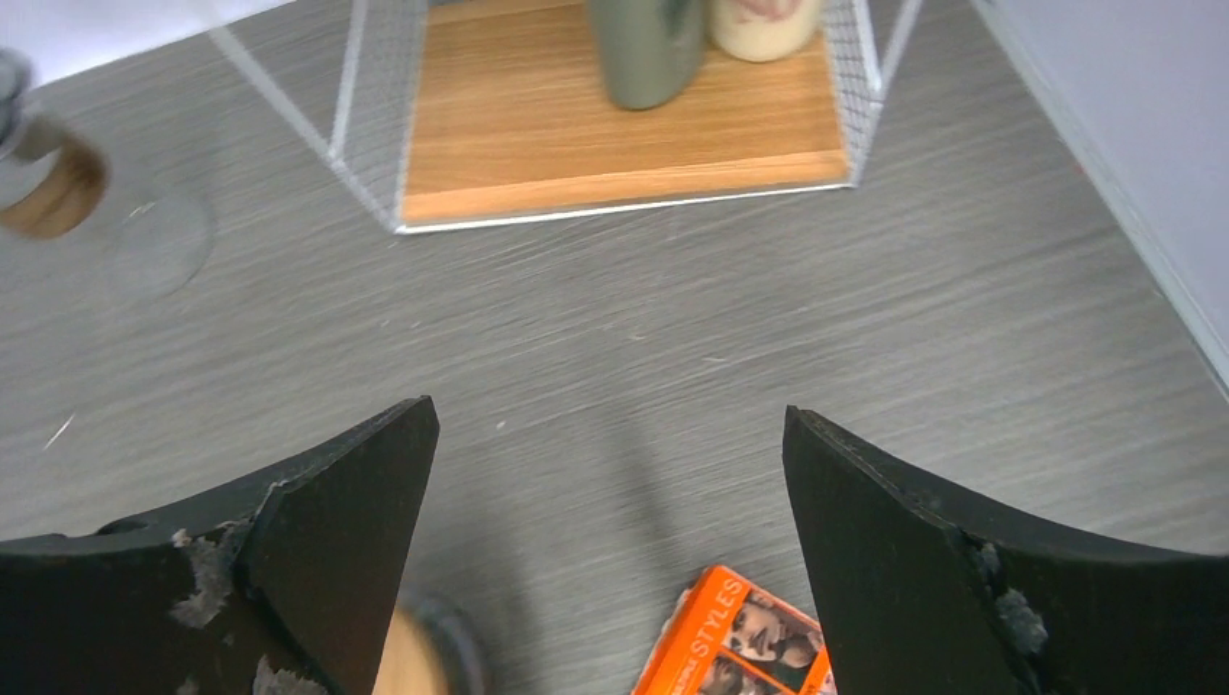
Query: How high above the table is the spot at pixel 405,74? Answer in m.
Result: Around 0.020 meters.
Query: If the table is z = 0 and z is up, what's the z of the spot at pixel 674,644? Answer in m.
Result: Around 0.023 meters.
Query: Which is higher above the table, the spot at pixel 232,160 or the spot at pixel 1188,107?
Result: The spot at pixel 1188,107.
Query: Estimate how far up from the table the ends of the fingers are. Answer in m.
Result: Around 0.207 meters.
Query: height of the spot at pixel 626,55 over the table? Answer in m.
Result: Around 0.063 meters.
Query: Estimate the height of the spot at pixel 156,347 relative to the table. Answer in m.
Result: Around 0.000 meters.
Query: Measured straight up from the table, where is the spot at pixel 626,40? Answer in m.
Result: Around 0.073 meters.
